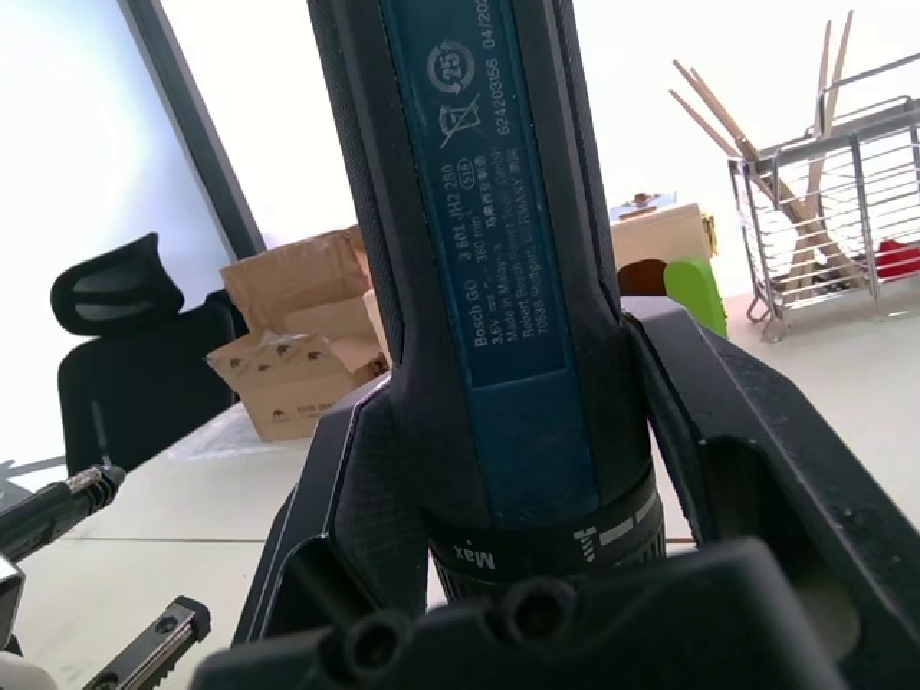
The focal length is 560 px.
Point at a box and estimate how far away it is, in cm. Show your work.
Pixel: (311, 348)
Edges: (211, 365), (370, 319)
Apparent size = √((370 - 211)² + (365 - 319)²) = 166 px
Real size ≈ 16.7 cm
Distance from the camera = focal length × real size / apparent size = 560 × 16.7 / 166 = 56.3 cm
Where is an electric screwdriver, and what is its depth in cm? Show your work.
Pixel: (483, 219)
Edges: (380, 302), (611, 256)
Apparent size = √((611 - 380)² + (302 - 256)²) = 236 px
Real size ≈ 3.1 cm
Distance from the camera = focal length × real size / apparent size = 560 × 3.1 / 236 = 7.4 cm
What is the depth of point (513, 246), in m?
0.068
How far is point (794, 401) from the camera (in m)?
0.063
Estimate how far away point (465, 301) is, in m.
0.070
